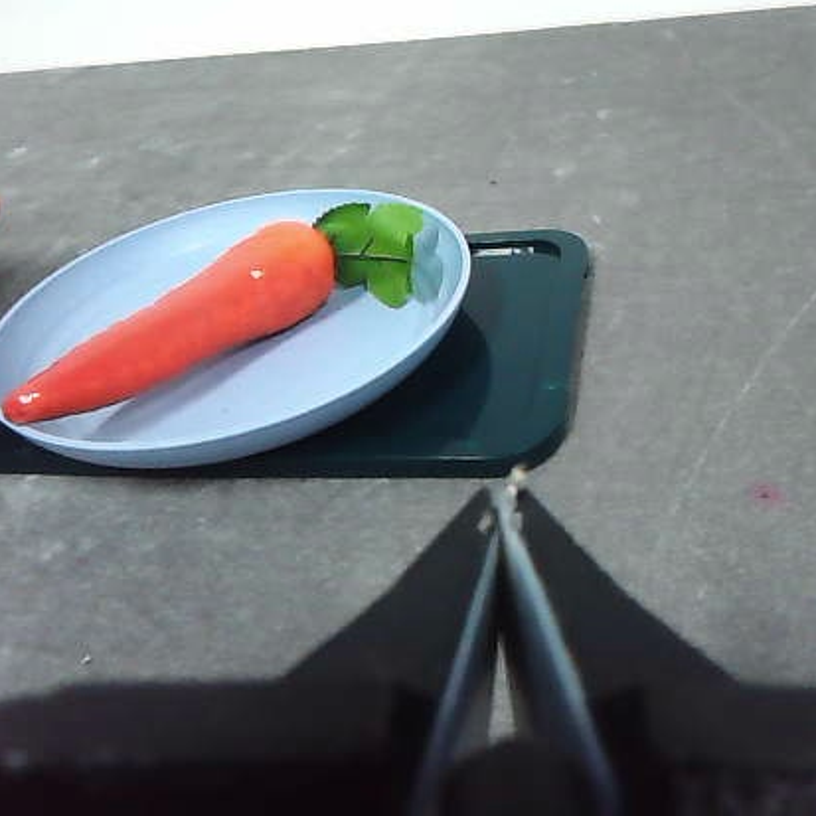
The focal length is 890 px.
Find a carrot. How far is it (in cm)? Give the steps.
Location: (273, 277)
Edge pixels: (35, 422), (331, 244)
Size in pixels = sqrt((331 - 35)^2 + (422 - 244)^2) = 345 px
Real size: about 13.1 cm
Distance = focal length * real size / size in pixels = 890 * 13.1 / 345 = 33.8 cm
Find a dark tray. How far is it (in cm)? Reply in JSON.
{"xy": [483, 409], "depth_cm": 33.0}
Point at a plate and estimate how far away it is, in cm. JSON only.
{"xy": [285, 386], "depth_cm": 35.2}
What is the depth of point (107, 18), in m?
0.784
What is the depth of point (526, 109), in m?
0.590
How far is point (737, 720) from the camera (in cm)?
5.5
